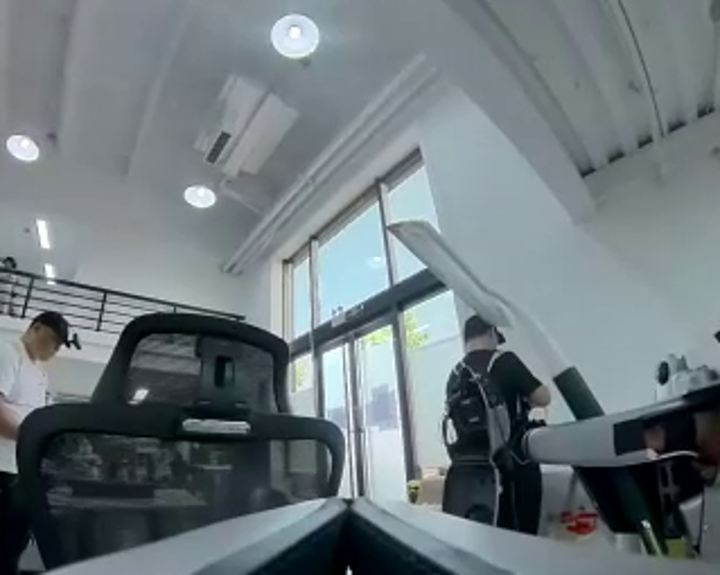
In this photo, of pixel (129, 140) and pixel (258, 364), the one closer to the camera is pixel (258, 364).
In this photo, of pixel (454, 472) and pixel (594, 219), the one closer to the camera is pixel (454, 472).
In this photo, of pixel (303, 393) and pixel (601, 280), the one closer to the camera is pixel (601, 280).
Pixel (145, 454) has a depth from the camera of 0.37 metres.
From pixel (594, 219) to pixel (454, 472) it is 1.95 metres.
